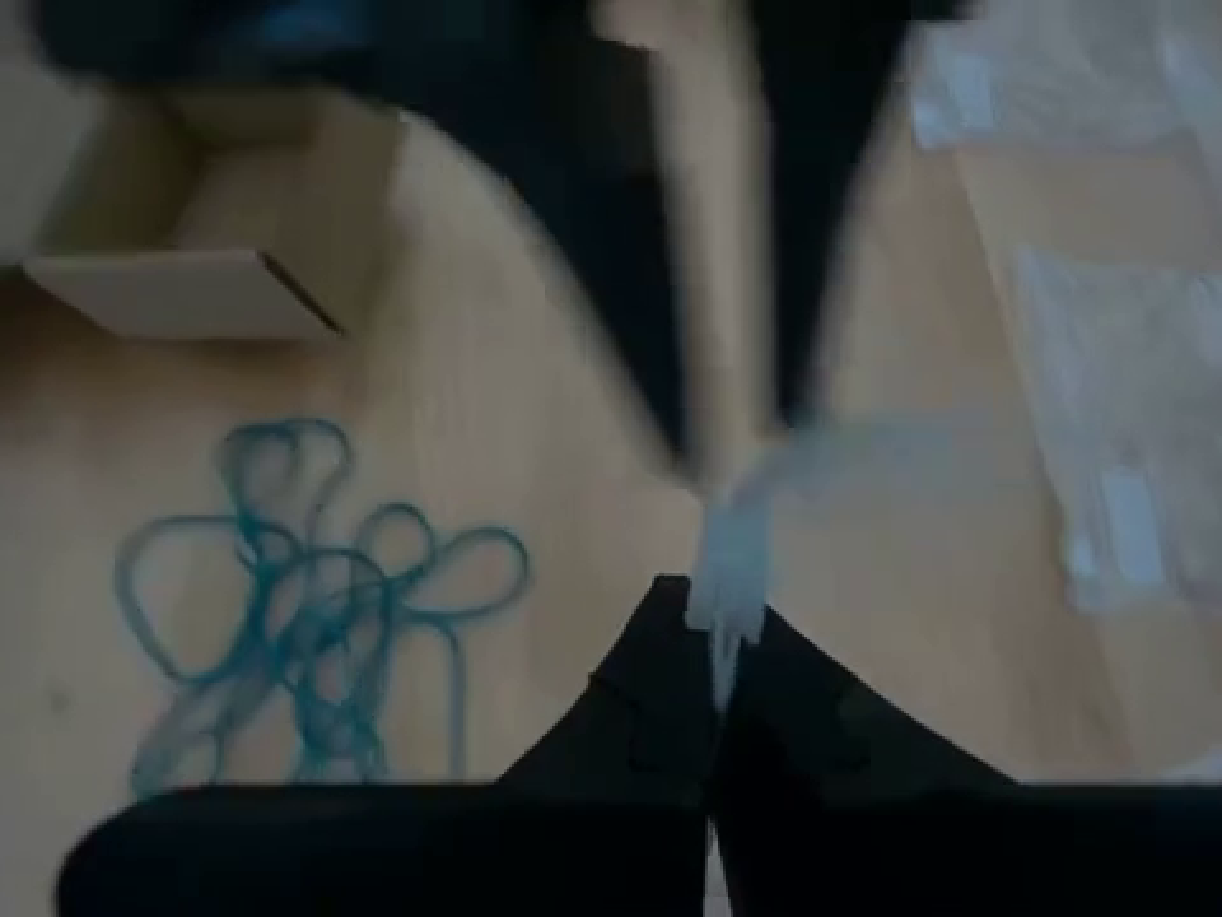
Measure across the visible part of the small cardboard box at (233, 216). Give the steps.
Actual size ≈ 11.8 cm
Opposite edges: (54, 216), (385, 216)
Apparent size = 385 − 54 = 331 px
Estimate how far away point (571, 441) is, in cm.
33.2
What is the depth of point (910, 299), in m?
0.366
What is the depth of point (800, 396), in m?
0.123
